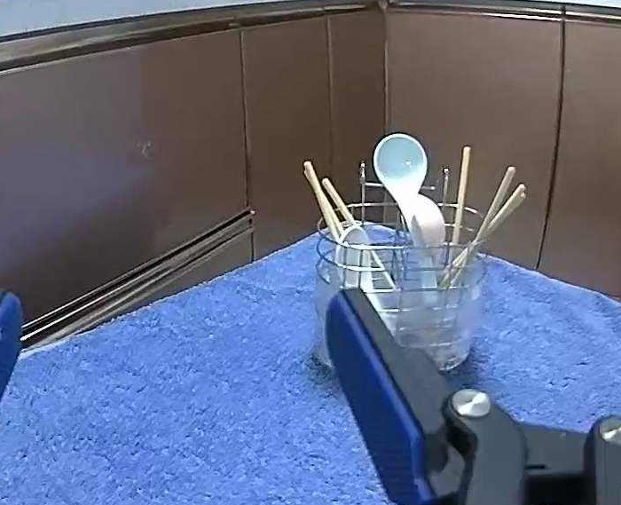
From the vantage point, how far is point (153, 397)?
0.443 m

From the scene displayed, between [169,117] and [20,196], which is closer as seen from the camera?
[20,196]

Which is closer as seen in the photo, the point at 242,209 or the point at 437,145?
the point at 242,209

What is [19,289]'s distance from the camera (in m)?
0.552

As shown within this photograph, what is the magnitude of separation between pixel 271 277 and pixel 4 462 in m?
0.364

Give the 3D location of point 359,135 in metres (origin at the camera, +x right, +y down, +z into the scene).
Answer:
(0.118, -0.264, 1.237)

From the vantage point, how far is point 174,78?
2.225 feet

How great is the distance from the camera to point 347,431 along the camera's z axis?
0.422 m

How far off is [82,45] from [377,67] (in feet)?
2.816

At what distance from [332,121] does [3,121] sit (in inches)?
28.96

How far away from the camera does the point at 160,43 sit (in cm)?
63.8

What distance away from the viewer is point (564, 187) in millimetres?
1193

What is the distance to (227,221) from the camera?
86.7 centimetres

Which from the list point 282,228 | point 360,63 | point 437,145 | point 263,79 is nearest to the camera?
point 263,79

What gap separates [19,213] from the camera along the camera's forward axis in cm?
52.6

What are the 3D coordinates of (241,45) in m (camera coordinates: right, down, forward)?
(-0.099, -0.315, 0.787)

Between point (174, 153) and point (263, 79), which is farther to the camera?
point (263, 79)

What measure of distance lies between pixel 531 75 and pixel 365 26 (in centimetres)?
40.5

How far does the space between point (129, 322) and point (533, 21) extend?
1.043 metres

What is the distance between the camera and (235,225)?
0.888 metres

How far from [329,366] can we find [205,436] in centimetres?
12.9

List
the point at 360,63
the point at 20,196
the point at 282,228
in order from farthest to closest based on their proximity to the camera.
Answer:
the point at 360,63 → the point at 282,228 → the point at 20,196

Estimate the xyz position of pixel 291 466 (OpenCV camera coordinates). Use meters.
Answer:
(-0.007, 0.160, 0.386)
